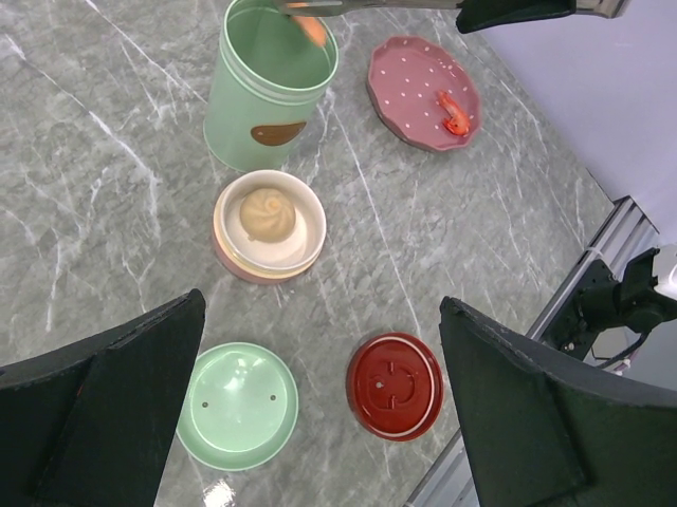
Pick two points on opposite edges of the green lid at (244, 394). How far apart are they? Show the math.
Physical size ≈ 11.3 cm
Edge pixels: (223, 469), (258, 346)
Size in pixels = √((258 − 223)² + (469 − 346)²) = 128 px
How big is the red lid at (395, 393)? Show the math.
Physical size ≈ 11.6 cm
Edge pixels: (395, 333), (395, 439)
Size in pixels = 439 − 333 = 106 px
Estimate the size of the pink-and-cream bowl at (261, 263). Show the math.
Physical size ≈ 11.9 cm
Edge pixels: (269, 170), (269, 284)
Size in pixels = 284 − 170 = 114 px
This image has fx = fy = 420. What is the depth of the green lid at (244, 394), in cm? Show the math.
Depth = focal length × physical size ÷ size in pixels = 420 × 11.3 ÷ 128 = 37.1 cm
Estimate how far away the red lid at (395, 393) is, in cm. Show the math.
Depth = focal length × physical size ÷ size in pixels = 420 × 11.6 ÷ 106 = 46.0 cm
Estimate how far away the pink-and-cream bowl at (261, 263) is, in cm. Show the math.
Depth = focal length × physical size ÷ size in pixels = 420 × 11.9 ÷ 114 = 43.8 cm
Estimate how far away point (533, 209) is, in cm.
65.9
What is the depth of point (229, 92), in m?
0.373
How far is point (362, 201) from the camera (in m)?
0.533
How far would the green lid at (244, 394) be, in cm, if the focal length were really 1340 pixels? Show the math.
Depth = focal length × physical size ÷ size in pixels = 1340 × 11.3 ÷ 128 = 118.3 cm
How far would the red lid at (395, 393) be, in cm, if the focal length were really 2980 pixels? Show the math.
Depth = focal length × physical size ÷ size in pixels = 2980 × 11.6 ÷ 106 = 326.1 cm
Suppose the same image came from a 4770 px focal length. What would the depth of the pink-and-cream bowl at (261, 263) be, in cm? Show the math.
Depth = focal length × physical size ÷ size in pixels = 4770 × 11.9 ÷ 114 = 497.9 cm
